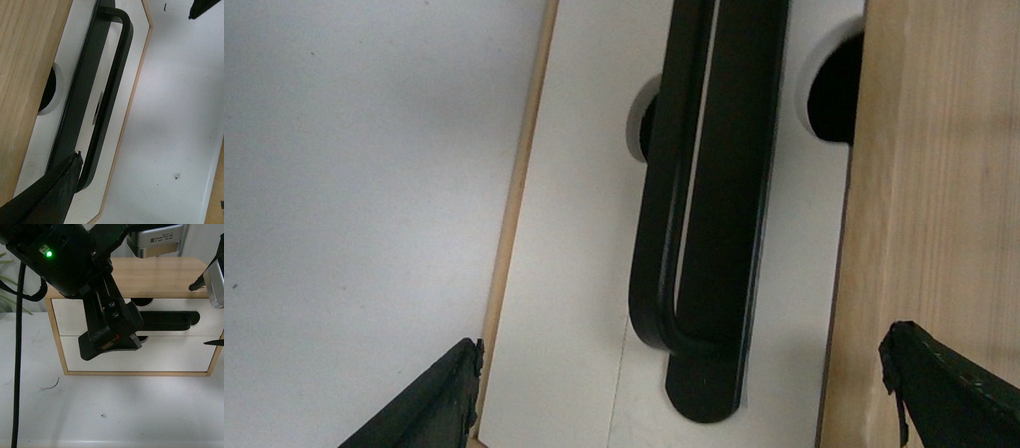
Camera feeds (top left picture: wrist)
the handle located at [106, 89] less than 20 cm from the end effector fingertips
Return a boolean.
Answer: true
